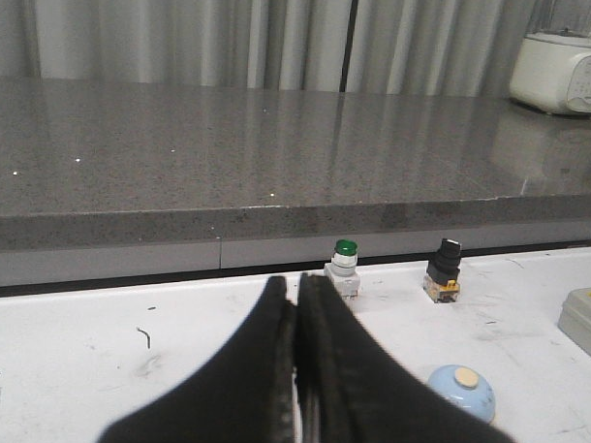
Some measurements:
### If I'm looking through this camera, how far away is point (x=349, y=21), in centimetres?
112.6cm

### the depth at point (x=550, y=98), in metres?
1.123m

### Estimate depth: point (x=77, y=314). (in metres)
0.498m

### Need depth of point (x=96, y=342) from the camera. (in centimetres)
46.6cm

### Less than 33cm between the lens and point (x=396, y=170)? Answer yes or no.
no

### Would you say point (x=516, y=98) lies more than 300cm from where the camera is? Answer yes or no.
no

